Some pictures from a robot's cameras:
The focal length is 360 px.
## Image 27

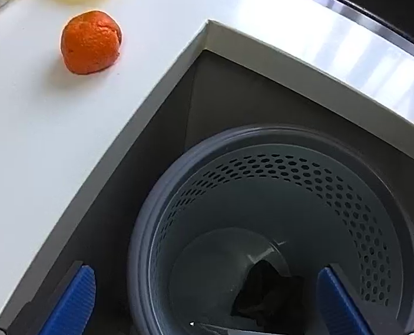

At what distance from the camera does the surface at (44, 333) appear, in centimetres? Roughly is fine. Estimated at 8 centimetres.
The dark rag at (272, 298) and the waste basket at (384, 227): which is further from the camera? I'd go with the dark rag.
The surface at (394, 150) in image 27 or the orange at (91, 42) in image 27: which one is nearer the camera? The orange at (91, 42) in image 27, it seems.
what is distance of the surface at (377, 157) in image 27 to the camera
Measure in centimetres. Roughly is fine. Approximately 35 centimetres.
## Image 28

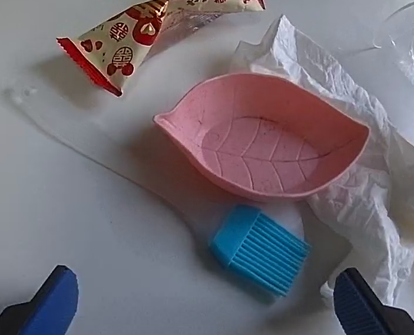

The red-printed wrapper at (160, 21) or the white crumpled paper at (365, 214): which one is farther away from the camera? The red-printed wrapper is more distant.
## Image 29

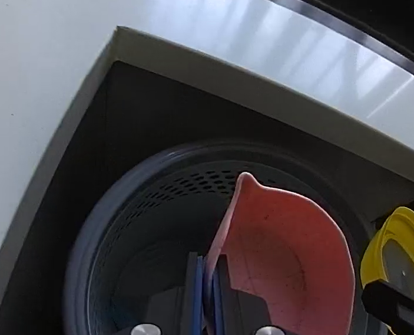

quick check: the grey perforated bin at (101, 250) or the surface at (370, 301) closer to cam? It looks like the surface at (370, 301) is nearer.
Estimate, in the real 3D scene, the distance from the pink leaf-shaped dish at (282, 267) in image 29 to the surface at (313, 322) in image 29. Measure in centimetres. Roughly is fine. Around 3 centimetres.
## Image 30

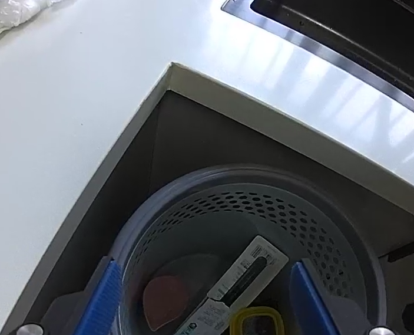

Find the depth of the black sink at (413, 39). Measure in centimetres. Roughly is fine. Estimated at 61 centimetres.
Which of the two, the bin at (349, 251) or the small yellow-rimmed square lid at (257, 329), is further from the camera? the small yellow-rimmed square lid
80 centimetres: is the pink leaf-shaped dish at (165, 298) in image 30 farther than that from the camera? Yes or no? No.
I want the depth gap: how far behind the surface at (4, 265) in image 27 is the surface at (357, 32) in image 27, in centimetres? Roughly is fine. It's 13 centimetres farther away.
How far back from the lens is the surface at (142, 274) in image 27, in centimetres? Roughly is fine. About 26 centimetres from the camera.
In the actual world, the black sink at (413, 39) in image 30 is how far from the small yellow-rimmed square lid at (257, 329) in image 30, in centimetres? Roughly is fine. It comes to 62 centimetres.
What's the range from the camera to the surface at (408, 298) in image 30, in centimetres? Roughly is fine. Maybe 50 centimetres.
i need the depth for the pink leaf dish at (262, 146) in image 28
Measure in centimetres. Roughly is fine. That's 17 centimetres.
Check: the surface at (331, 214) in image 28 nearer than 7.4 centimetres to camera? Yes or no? No.
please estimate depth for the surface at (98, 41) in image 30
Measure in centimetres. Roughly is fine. I'd estimate 29 centimetres.
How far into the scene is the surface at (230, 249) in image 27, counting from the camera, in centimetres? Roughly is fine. 50 centimetres, roughly.
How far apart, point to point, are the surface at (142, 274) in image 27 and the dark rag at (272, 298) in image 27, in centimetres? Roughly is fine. I'd say 26 centimetres.
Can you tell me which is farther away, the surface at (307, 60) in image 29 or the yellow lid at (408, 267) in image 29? The surface at (307, 60) in image 29 is further.
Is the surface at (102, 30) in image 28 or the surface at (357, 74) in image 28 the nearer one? The surface at (102, 30) in image 28 is nearer the lens.
